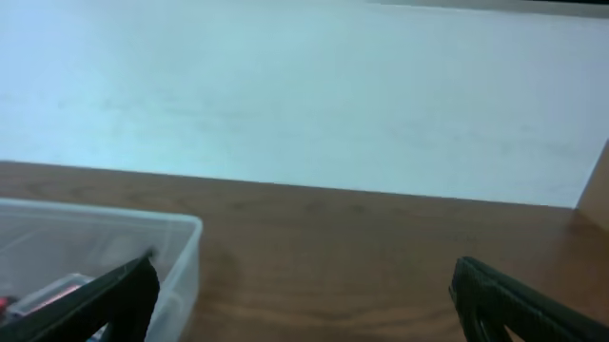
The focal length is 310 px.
### Looking down the gripper's axis, how far ahead of the tips is the container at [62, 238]?
22.6 cm

### How far does the container sit to either side of the jaws?
28.9 cm to the left

